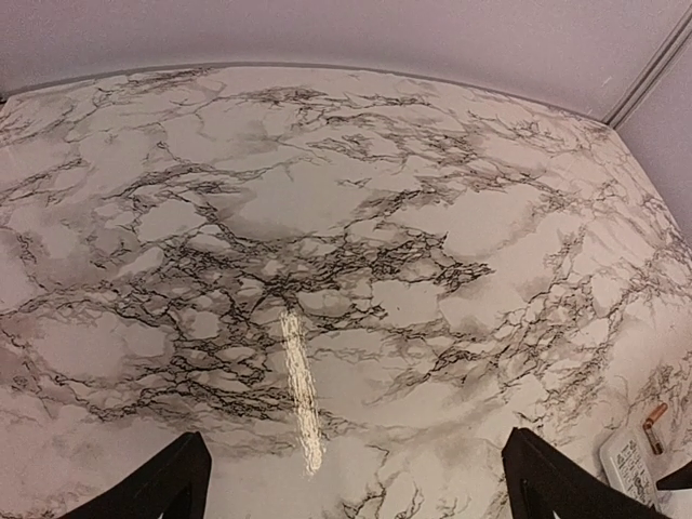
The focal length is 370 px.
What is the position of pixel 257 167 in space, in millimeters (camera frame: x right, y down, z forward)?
(-88, -93, 323)

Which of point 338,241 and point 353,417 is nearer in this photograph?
point 353,417

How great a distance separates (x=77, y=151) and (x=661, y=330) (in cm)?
71.8

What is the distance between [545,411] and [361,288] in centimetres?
19.2

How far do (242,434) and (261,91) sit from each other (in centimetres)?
35.9

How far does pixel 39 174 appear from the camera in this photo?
0.26 meters

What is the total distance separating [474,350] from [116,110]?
437 mm

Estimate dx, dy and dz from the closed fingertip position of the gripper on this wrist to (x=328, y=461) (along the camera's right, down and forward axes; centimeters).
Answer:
(-1.7, 7.3, 12.2)

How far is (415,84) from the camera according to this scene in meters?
0.47

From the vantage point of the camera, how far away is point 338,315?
0.27 meters

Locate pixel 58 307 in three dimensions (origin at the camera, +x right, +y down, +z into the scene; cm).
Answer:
(-22.2, 3.1, 21.4)

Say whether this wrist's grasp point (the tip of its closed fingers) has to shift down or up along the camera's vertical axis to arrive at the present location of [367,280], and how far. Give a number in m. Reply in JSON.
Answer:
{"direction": "up", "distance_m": 0.042}

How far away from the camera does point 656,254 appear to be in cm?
44.0

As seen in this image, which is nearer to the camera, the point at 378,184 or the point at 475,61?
the point at 378,184

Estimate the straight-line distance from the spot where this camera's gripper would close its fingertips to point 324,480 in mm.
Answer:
144

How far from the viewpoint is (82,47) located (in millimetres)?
329

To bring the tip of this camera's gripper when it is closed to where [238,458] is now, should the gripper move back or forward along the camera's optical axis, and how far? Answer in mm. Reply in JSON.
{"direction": "forward", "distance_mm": 109}

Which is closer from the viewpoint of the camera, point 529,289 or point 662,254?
point 529,289

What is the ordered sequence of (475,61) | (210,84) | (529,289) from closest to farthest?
(529,289) → (210,84) → (475,61)

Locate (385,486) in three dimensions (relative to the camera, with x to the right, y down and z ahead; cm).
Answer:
(2.2, 14.6, 21.4)

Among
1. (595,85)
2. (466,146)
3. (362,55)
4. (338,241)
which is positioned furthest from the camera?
(595,85)

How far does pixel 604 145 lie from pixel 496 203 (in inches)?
16.68

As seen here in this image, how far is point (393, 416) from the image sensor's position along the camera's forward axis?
24.0cm

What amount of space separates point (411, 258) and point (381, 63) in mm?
346

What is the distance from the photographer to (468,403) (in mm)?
257

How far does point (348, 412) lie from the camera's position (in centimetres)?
23.5

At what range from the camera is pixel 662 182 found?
57.8cm
